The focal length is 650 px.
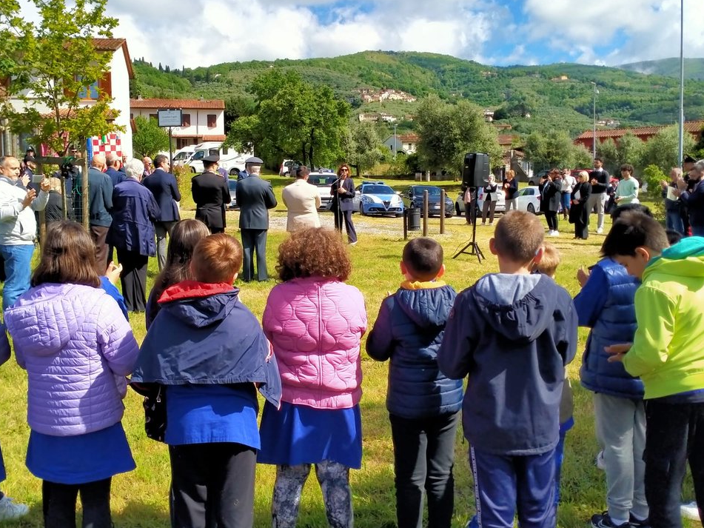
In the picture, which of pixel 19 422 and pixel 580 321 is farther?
pixel 19 422

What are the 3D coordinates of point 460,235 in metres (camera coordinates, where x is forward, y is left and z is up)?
(15.88, -2.61, 0.69)

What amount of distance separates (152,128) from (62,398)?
2415 inches

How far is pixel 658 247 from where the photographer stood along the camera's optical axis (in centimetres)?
307

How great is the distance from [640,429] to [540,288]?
1352 millimetres

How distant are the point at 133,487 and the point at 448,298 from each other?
7.17ft

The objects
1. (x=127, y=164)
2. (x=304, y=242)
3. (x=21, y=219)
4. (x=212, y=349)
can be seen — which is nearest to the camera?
(x=212, y=349)

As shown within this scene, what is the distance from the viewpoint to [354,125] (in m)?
64.4

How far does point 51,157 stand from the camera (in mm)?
9267

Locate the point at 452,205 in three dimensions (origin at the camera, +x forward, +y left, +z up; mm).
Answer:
(25157, -3865, 2265)

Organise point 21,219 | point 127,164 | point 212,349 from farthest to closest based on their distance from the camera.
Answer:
1. point 127,164
2. point 21,219
3. point 212,349

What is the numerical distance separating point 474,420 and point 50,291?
1767 mm

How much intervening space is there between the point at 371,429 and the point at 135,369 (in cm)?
246

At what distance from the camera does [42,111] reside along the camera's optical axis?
11867mm

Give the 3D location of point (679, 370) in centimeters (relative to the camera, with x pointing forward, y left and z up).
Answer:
(276, -135, -44)

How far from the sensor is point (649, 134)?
7596cm

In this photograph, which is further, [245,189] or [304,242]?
[245,189]

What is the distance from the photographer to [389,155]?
67.4m

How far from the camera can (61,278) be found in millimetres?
2604

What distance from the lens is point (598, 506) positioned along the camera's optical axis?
12.0 feet

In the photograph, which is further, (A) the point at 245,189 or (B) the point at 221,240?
(A) the point at 245,189

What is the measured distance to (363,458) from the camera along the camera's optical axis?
416 cm

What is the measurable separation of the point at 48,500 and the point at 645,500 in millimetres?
2844
